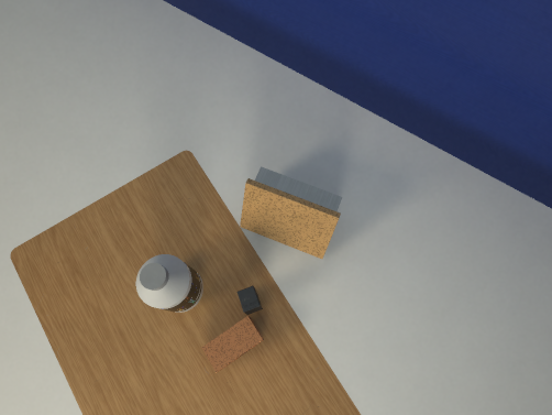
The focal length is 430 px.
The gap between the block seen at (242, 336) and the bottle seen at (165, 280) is 0.056 m.
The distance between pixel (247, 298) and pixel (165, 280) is 0.115 m.
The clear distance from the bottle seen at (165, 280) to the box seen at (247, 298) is 0.056 m.
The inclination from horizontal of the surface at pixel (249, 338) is 1 degree.
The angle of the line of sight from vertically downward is 17 degrees.
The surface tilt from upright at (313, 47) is 0 degrees.
